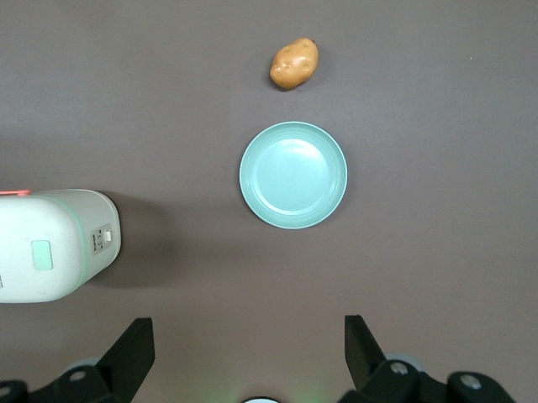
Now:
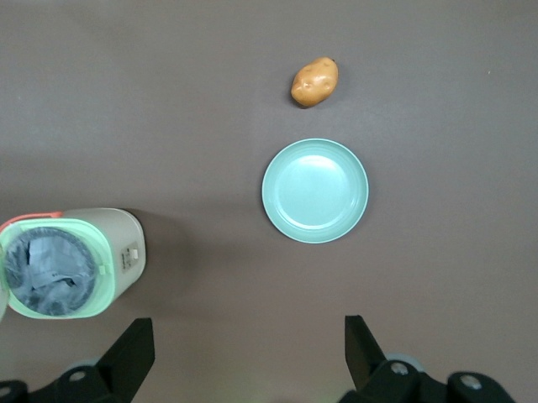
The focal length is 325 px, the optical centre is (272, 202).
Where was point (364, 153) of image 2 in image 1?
[344, 138]
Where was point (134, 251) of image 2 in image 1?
[107, 233]
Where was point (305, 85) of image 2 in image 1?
[284, 66]
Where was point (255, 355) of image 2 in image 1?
[233, 341]
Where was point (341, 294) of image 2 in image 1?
[319, 280]
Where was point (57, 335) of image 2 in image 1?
[30, 320]
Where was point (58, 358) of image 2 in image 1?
[31, 343]
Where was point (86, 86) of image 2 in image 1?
[59, 63]
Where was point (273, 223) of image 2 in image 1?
[251, 208]
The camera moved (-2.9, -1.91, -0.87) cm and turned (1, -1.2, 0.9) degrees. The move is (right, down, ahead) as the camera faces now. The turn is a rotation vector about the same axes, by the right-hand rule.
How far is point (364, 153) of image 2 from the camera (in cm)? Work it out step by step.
Match in image 1: (344, 138)
Lens distortion: small
Without the rotation = (344, 138) rotated by (-1, 1.2, -0.9) degrees = (350, 142)
Parallax in x = 350 - 364 = -14 px
Pixels from centre = 350 - 272 = 78 px
Depth = (focal length * move right - pixels from centre * move ahead) / parallax = (325 * (-2.9) - 78 * (-0.87)) / (-14) = (-942.5 - (-67.86)) / (-14) = -874.64 / (-14) = 62.5 cm
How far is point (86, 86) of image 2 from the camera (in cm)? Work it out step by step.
Match in image 1: (59, 63)
Lens distortion: small
Without the rotation = (59, 63) rotated by (-1, 1.2, -0.9) degrees = (68, 75)
Parallax in x = 68 - 86 = -18 px
Pixels from centre = 68 - 272 = -204 px
Depth = (focal length * move right - pixels from centre * move ahead) / parallax = (325 * (-2.9) - (-204) * (-0.87)) / (-18) = (-942.5 - 177.48) / (-18) = -1119.98 / (-18) = 62.2 cm
